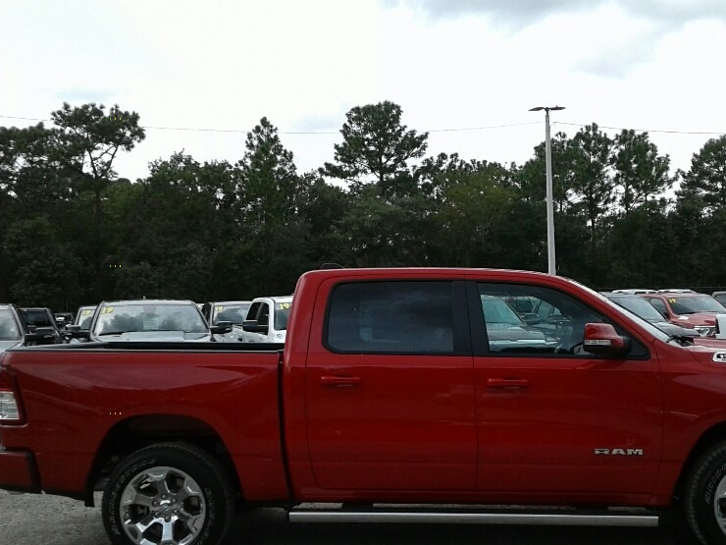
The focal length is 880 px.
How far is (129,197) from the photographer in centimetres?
6507

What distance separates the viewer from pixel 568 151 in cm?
7392

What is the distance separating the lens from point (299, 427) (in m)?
5.48

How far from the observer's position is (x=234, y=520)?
6925mm

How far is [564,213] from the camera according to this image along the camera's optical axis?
2861 inches

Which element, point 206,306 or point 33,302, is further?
point 33,302

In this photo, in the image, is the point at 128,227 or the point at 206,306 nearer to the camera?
the point at 206,306

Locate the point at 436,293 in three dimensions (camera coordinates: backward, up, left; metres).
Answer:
(-5.71, -0.13, -0.48)

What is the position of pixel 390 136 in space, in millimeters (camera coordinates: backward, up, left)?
(-75744, 11652, -2423)

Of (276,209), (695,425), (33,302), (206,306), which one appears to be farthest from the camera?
(276,209)

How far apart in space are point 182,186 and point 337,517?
200 feet

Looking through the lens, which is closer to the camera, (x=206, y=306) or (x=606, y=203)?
(x=206, y=306)

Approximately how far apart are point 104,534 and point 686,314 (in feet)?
57.0

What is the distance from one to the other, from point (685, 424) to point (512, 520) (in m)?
1.20

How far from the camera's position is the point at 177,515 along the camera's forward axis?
18.4ft

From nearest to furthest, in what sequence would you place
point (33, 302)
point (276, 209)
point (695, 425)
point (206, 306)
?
point (695, 425), point (206, 306), point (33, 302), point (276, 209)

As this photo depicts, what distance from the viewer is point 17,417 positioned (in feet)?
18.9

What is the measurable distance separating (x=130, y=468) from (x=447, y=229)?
60.7m

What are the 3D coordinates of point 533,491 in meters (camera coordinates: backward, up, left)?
(-5.37, -1.35, -1.05)

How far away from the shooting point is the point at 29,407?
18.8 ft

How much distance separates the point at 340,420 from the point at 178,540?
1.29 m

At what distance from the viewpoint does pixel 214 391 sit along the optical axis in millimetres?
5558

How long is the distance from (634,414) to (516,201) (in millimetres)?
64739
